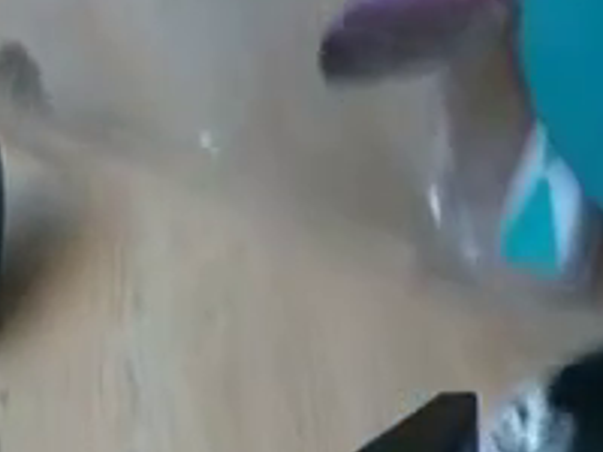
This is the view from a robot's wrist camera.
**Between the spot at pixel (293, 335) and the spot at pixel (79, 97), which is nearer the lens?
[A] the spot at pixel (293, 335)
[B] the spot at pixel (79, 97)**
[A] the spot at pixel (293, 335)

**How far does the camera sit from the spot at pixel (312, 64)?
[A] 0.117 metres
[B] 0.181 metres**
[B] 0.181 metres

**Could you estimate how far the spot at pixel (161, 351) is from the camera?
[A] 0.175 metres
[B] 0.099 metres**
[A] 0.175 metres

**Depth of the spot at pixel (318, 345) from the viewer?
[A] 0.289 metres
[B] 0.152 metres
[C] 0.079 metres
[D] 0.042 metres**
[B] 0.152 metres

**Can you estimate how far the spot at pixel (559, 49) is from the spot at pixel (312, 64)?
[A] 0.068 metres
[B] 0.120 metres**
[A] 0.068 metres

**I want to know how far the spot at pixel (559, 49) is from the camera.
[A] 0.415 metres
[B] 0.065 metres
[C] 0.223 metres
[D] 0.120 metres**
[D] 0.120 metres

**How much distance lies between the spot at pixel (161, 351) and the spot at pixel (79, 97), point to point?
[A] 0.036 metres
[B] 0.077 metres
[C] 0.168 metres
[D] 0.366 metres**
[B] 0.077 metres

